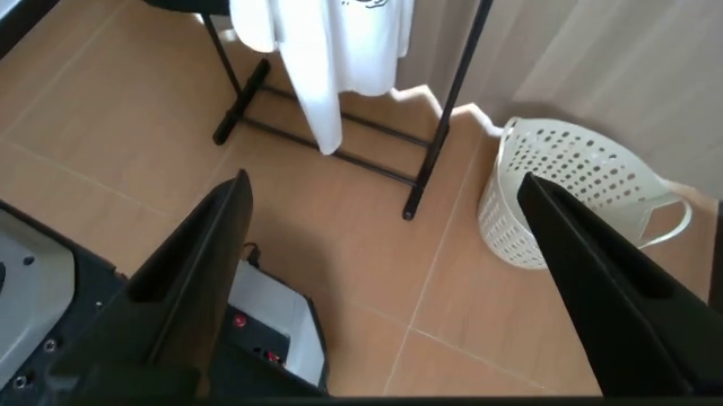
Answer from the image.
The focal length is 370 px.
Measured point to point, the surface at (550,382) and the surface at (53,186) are 1.71 metres apart.
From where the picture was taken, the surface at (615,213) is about 1.03 metres away.
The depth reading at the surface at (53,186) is 1.25 metres.
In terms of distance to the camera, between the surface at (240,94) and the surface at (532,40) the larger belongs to the surface at (240,94).
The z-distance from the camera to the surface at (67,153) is 1.30 metres.
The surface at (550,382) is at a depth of 1.01 metres.
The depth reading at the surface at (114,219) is 1.20 metres.
